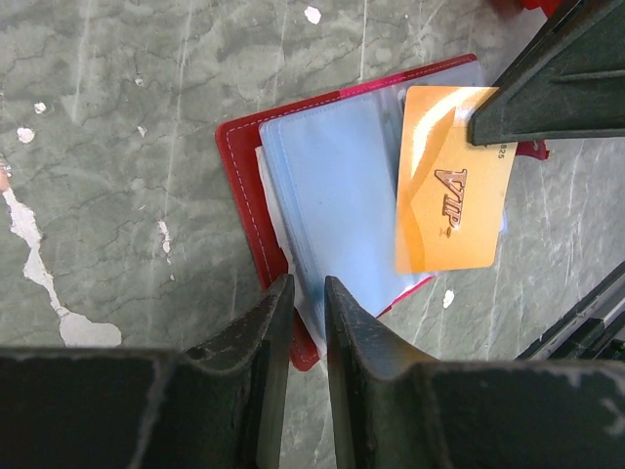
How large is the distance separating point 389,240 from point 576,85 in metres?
0.096

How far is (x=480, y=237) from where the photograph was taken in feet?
0.615

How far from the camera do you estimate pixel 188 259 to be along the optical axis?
0.134 meters

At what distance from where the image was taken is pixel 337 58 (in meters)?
0.161

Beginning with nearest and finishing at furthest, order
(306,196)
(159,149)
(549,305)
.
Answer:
(159,149), (306,196), (549,305)

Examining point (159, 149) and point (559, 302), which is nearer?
point (159, 149)

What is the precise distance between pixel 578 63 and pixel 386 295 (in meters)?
0.120

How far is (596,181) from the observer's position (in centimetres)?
31.4

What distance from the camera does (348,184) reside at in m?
0.158

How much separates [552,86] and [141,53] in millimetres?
153

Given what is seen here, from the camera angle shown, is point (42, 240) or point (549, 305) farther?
point (549, 305)

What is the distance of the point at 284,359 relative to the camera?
109 mm

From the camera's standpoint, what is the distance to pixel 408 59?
184mm

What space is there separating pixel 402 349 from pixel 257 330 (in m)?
0.033

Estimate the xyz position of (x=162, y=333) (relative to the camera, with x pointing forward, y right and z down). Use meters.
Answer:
(0.131, -0.051, 0.033)

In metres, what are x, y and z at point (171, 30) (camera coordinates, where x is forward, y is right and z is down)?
(0.125, -0.046, -0.068)

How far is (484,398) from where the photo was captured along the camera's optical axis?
3.1 centimetres
